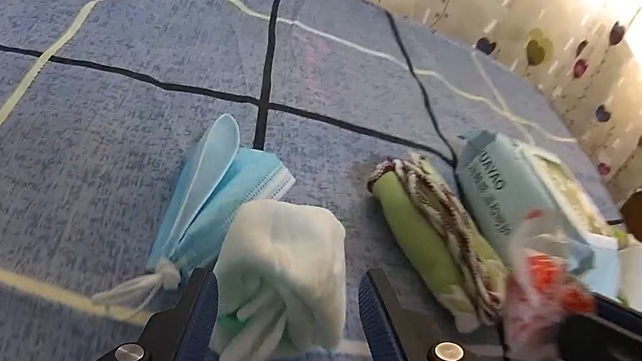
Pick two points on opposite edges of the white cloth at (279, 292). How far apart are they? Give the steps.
Real size ≈ 6.2 cm
Edge pixels: (277, 358), (283, 202)
Apparent size = sqrt((283 - 277)^2 + (358 - 202)^2) = 156 px
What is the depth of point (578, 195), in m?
0.218
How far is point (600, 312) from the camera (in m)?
0.102
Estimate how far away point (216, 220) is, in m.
0.164
